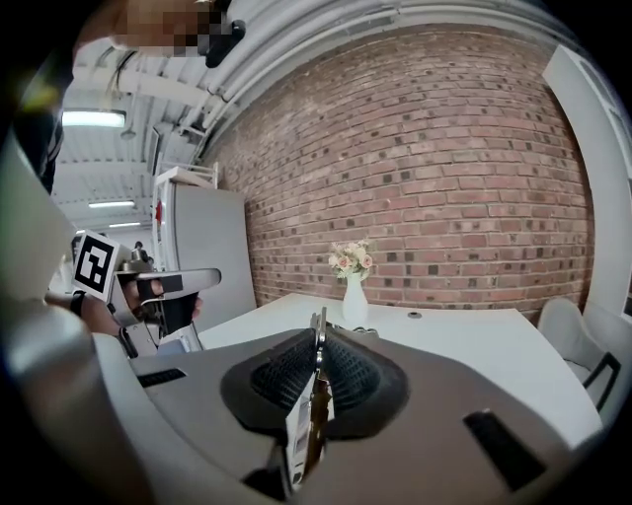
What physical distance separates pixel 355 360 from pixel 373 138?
86.4cm

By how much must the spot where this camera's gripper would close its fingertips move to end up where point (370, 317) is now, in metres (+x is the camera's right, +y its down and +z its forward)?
(0.231, 0.220, 0.484)

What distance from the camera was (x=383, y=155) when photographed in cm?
60.1

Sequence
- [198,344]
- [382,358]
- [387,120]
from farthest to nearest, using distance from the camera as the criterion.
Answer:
1. [198,344]
2. [387,120]
3. [382,358]

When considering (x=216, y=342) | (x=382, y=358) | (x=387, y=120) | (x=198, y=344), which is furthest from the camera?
(x=198, y=344)

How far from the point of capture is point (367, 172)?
0.652 m

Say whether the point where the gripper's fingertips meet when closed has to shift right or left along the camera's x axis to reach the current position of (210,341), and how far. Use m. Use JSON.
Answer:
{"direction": "left", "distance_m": 0.413}

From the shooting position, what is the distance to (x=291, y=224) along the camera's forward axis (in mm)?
936

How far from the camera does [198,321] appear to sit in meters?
0.754

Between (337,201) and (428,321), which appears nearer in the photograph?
(428,321)

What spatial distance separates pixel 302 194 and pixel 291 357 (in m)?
0.895

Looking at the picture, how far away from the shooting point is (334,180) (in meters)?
0.749

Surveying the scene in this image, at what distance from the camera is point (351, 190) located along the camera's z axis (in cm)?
70.8

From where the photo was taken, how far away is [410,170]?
0.552 metres

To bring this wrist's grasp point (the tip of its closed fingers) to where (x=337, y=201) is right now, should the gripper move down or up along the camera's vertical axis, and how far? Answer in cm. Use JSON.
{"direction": "up", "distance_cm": 32.3}

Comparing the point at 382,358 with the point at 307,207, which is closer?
the point at 382,358

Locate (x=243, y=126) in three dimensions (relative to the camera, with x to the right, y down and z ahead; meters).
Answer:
(-0.756, -1.282, 1.153)

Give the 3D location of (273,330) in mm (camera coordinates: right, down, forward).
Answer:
(-183, 316, 555)

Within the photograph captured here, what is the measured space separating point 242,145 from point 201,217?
0.885 m

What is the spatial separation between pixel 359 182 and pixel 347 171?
0.098m

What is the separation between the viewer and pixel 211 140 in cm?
159.4

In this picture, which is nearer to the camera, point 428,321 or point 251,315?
point 428,321

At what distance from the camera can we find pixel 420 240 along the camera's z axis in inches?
22.50

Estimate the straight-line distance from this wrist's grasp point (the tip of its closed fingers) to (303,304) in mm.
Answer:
743

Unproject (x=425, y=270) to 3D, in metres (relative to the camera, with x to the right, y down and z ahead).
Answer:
(0.467, 0.077, 0.572)

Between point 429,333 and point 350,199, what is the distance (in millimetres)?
664

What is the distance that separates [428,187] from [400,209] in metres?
0.155
